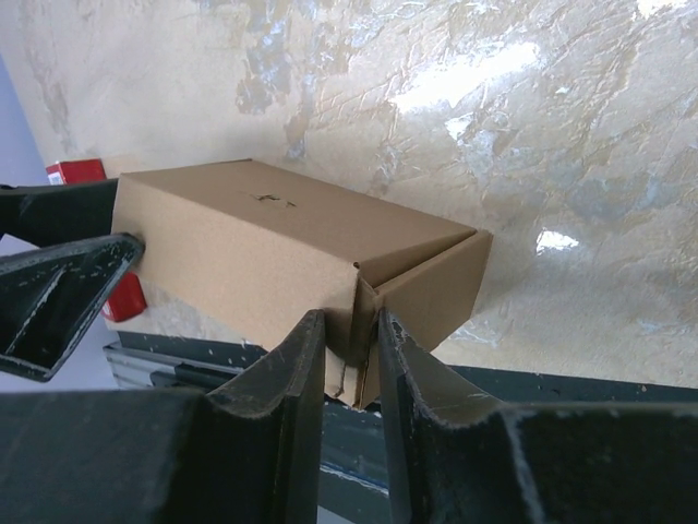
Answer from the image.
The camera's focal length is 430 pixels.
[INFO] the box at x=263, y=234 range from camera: 162 mm.
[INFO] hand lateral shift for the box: 34 mm left.
